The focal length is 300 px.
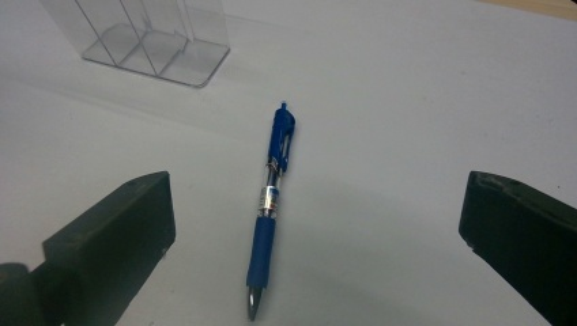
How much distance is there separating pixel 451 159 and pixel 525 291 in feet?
0.502

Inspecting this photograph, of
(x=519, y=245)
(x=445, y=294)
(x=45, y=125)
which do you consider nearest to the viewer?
(x=519, y=245)

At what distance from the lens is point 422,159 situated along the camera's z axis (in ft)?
0.677

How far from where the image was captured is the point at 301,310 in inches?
6.14

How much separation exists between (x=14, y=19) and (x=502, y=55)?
47.8cm

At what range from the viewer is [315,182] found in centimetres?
19.7

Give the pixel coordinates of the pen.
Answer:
(272,204)

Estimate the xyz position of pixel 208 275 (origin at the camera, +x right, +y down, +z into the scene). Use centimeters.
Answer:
(-4.4, 6.3, 16.5)

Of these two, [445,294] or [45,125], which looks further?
[45,125]

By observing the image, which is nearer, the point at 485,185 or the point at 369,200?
the point at 485,185

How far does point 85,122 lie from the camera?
0.225 m

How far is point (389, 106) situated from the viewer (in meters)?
0.233

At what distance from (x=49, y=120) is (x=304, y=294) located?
0.230 m

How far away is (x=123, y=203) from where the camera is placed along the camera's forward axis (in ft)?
0.228

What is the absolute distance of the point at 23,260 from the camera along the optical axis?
0.169 m

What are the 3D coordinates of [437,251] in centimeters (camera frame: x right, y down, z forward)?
(8.8, 5.3, 17.2)

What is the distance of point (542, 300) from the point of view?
0.066 m

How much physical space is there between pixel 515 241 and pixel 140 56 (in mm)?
259
